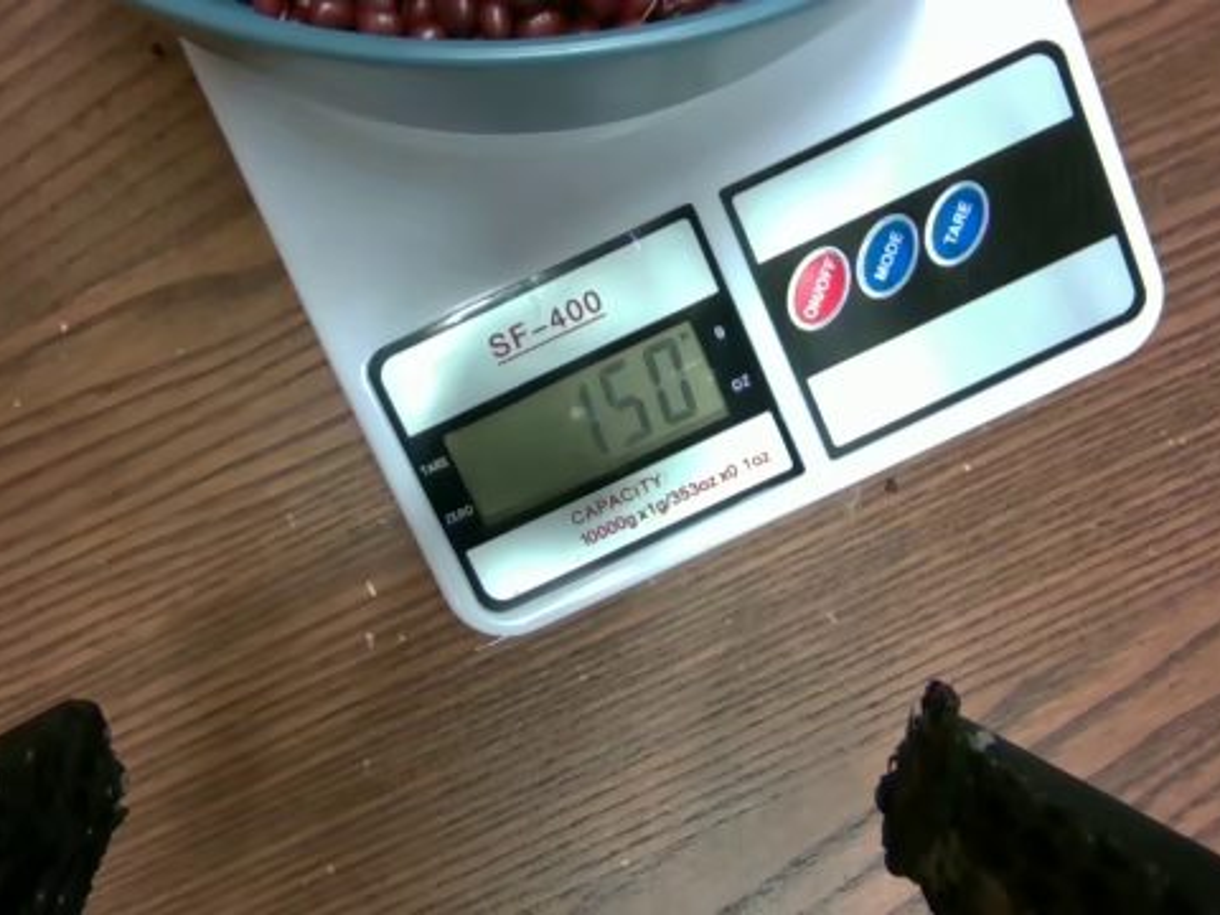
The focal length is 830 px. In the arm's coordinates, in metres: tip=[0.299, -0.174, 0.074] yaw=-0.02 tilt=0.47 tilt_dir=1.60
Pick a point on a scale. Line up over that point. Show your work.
Scale: at (667, 313)
Going straight down, the gripper lands at: (527, 636)
Error right in the image ≈ 0.026 m
Error up in the image ≈ 0.063 m
Image right, in the arm's axes = (cos(yaw), sin(yaw)) = (cos(-0.02), sin(-0.02)) = (1.000, -0.020)
Image up, in the arm's axes = (-sin(yaw), cos(yaw)) = (0.020, 1.000)
Move = error right · image right + error up · image up = 0.026 · (1.000, -0.020) + 0.063 · (0.020, 1.000) = (0.027, 0.062) m
Goal = tip + move = (0.299, -0.174) + (0.027, 0.062) = (0.326, -0.112) m
Length of the move = √(0.027² + 0.062²) = 0.068 m
Lined up before the move (within 0.02 m)? 0.068 ≥ 0.02, so no
